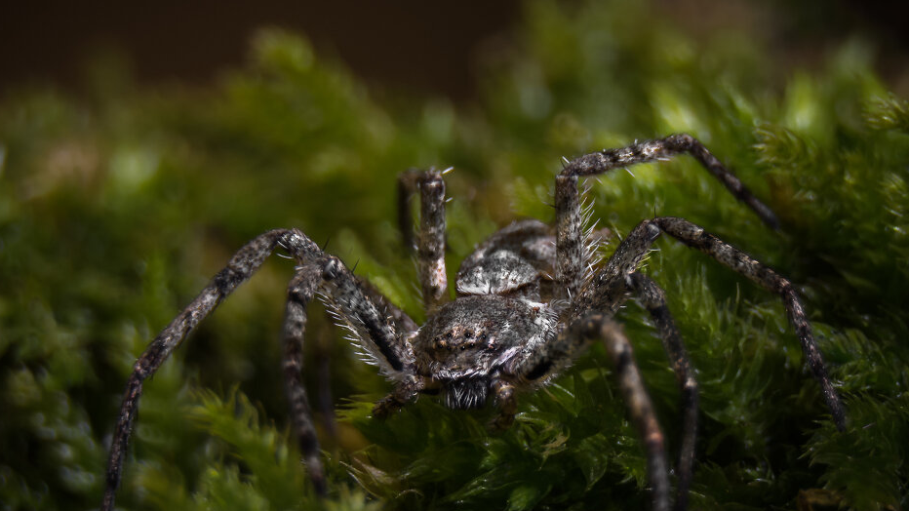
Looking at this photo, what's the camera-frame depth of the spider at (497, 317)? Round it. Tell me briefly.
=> About 0.03 m from the camera.
